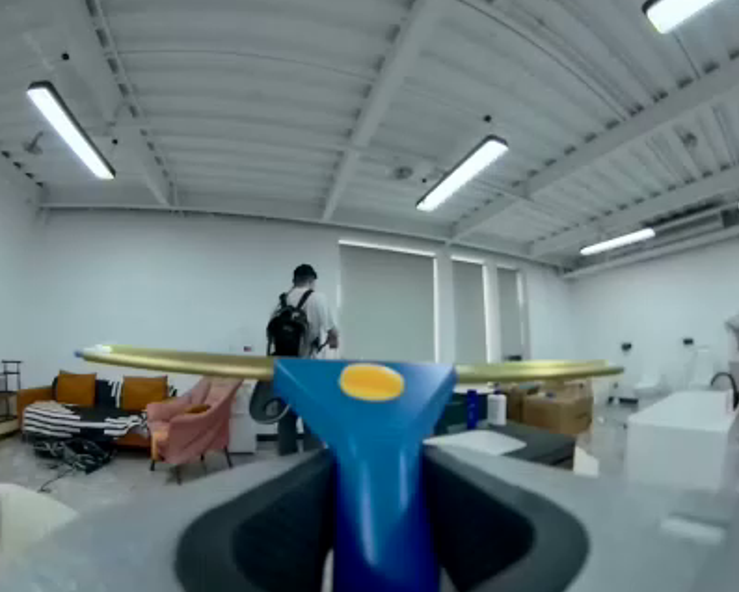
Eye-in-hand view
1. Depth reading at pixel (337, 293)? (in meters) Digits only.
3.54
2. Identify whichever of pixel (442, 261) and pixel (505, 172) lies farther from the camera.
pixel (442, 261)
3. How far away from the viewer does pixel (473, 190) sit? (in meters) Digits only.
3.02
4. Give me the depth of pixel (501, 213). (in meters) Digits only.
3.10
